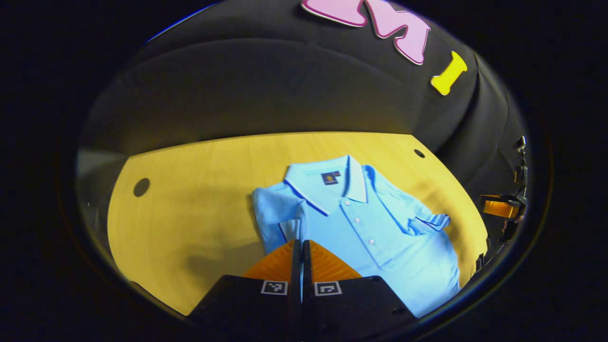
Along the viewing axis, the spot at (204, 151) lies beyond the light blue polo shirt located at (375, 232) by 0.070 m.
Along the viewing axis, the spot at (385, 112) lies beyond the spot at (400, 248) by 0.172 m.
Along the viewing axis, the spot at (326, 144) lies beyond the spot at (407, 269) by 0.214 m.
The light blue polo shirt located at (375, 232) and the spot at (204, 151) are 0.385 m apart.
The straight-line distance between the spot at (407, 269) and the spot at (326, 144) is 0.361 m.
